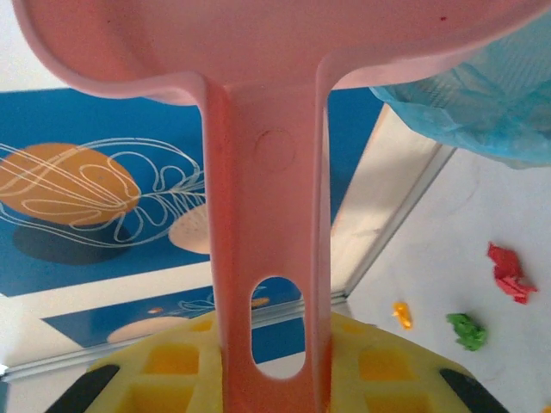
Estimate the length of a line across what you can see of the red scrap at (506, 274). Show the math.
True size ≈ 3.6 cm
Edge pixels: (495, 281), (520, 266)
Size in the image = √((520 - 495)² + (281 - 266)²) = 29 px
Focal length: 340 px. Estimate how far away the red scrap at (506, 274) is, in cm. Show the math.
Depth = focal length × true size / size in the image = 340 × 3.6 / 29 = 42.2 cm
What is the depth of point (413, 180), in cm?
62.2
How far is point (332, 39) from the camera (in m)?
0.104
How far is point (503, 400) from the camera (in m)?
0.494
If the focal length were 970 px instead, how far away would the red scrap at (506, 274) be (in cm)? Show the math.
Depth = focal length × true size / size in the image = 970 × 3.6 / 29 = 120.4 cm
